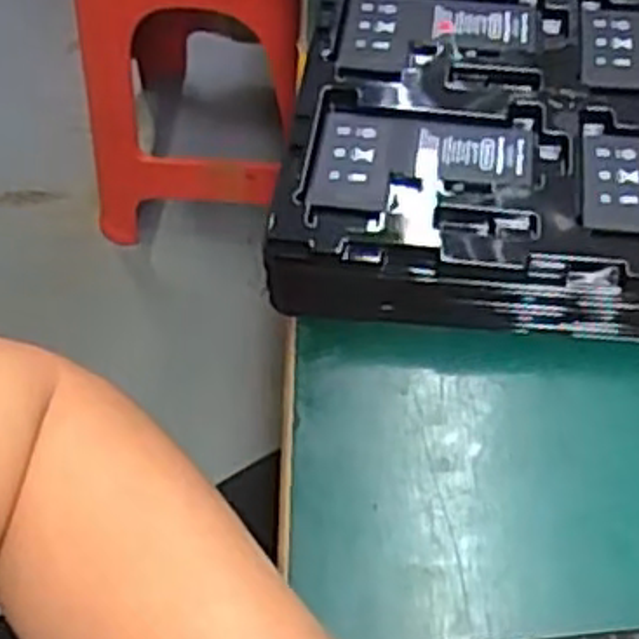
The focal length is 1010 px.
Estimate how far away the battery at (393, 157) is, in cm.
48.5
